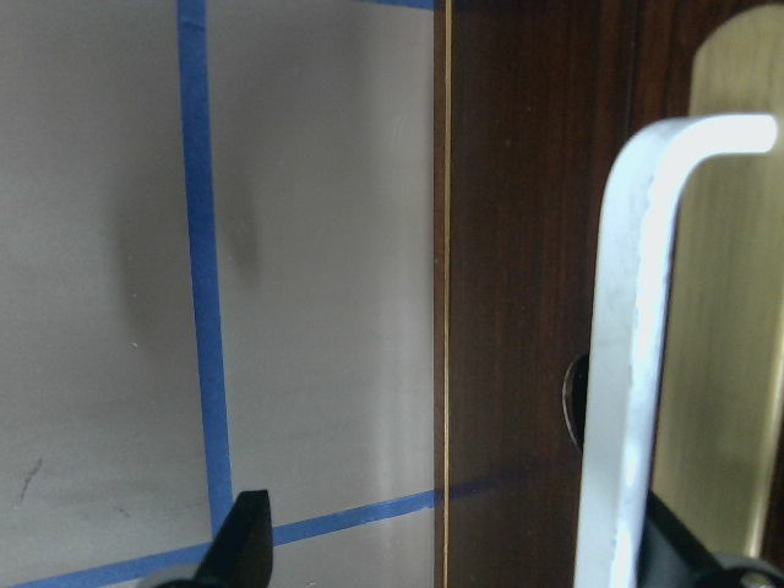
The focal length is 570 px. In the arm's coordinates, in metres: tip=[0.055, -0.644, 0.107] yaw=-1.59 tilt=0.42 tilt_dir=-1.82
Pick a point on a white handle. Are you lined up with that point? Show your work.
White handle: pixel (654, 164)
Where the gripper would land: (327, 377)
Offset right in the picture ≈ 0.021 m
Offset up in the picture ≈ 0.090 m
Picture right, in the arm's axes = (cos(yaw), sin(yaw)) = (cos(-1.59), sin(-1.59)) = (-0.019, -1.000)
Picture up, in the arm's axes = (-sin(yaw), cos(yaw)) = (1.000, -0.019)
Move = offset right × picture right + offset up × picture up = 0.021 × (-0.019, -1.000) + 0.090 × (1.000, -0.019) = (0.090, -0.023) m
Target = tip + move = (0.055, -0.644) + (0.090, -0.023) = (0.145, -0.667) m
Distance to move = √(0.090² + (-0.023)²) = 0.093 m
Lined up (within 0.02 m)? 0.093 ≥ 0.02, so no
